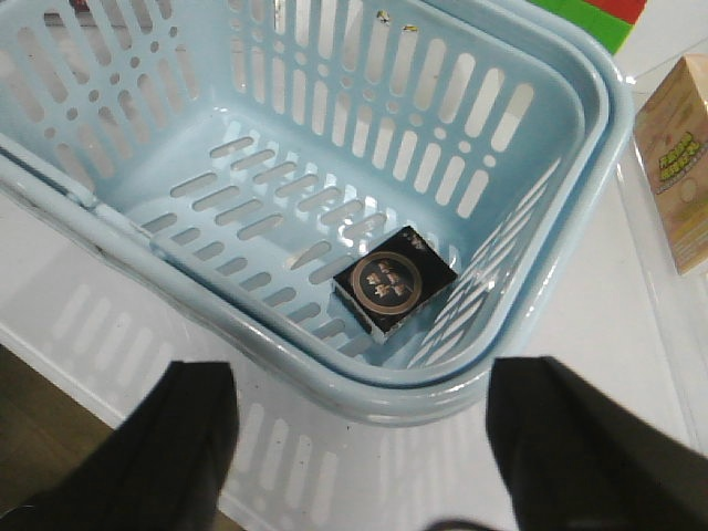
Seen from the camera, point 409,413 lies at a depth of 7 in.
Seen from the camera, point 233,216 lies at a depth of 17 in.
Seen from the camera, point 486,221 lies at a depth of 15 in.
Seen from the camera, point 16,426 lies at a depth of 41 in.
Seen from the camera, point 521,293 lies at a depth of 8 in.
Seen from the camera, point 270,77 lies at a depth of 17 in.
